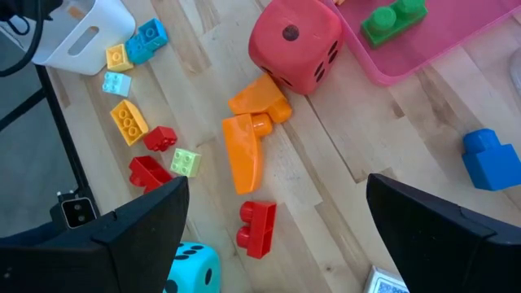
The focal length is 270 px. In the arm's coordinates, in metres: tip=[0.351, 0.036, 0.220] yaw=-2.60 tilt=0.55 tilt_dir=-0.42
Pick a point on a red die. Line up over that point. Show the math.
Red die: at (295, 39)
Where the gripper would land: (330, 176)
Error right in the picture ≈ -0.025 m
Error up in the picture ≈ 0.139 m
Picture right, in the arm's axes = (cos(yaw), sin(yaw)) = (cos(-2.60), sin(-2.60)) = (-0.857, -0.516)
Picture up, in the arm's axes = (-sin(yaw), cos(yaw)) = (0.516, -0.857)
Move = error right × picture right + error up × picture up = -0.025 × (-0.857, -0.516) + 0.139 × (0.516, -0.857) = (0.093, -0.106) m
Target = tip + move = (0.351, 0.036) + (0.093, -0.106) = (0.444, -0.070) m
Distance to move = √(0.093² + (-0.106)²) = 0.141 m
Lined up already (within 0.02 m)? 0.141 ≥ 0.02, so no
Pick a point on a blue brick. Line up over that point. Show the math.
Blue brick: at (490, 159)
Where the gripper would land: (330, 176)
Error right in the picture ≈ 0.152 m
Error up in the picture ≈ 0.018 m
Picture right, in the arm's axes = (cos(yaw), sin(yaw)) = (cos(-2.60), sin(-2.60)) = (-0.857, -0.516)
Picture up, in the arm's axes = (-sin(yaw), cos(yaw)) = (0.516, -0.857)
Move = error right × picture right + error up × picture up = 0.152 × (-0.857, -0.516) + 0.018 × (0.516, -0.857) = (-0.121, -0.094) m
Target = tip + move = (0.351, 0.036) + (-0.121, -0.094) = (0.230, -0.058) m
Distance to move = √((-0.121)² + (-0.094)²) = 0.153 m
Lined up already (within 0.02 m)? 0.153 ≥ 0.02, so no
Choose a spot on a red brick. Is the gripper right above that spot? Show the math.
Red brick: at (256, 226)
Where the gripper would land: (330, 176)
Error right in the picture ≈ -0.084 m
Error up in the picture ≈ -0.059 m
Picture right, in the arm's axes = (cos(yaw), sin(yaw)) = (cos(-2.60), sin(-2.60)) = (-0.857, -0.516)
Picture up, in the arm's axes = (-sin(yaw), cos(yaw)) = (0.516, -0.857)
Move = error right × picture right + error up × picture up = -0.084 × (-0.857, -0.516) + (-0.059) × (0.516, -0.857) = (0.042, 0.094) m
Target = tip + move = (0.351, 0.036) + (0.042, 0.094) = (0.393, 0.130) m
Distance to move = √(0.042² + 0.094²) = 0.103 m
Lined up (within 0.02 m)? 0.103 ≥ 0.02, so no
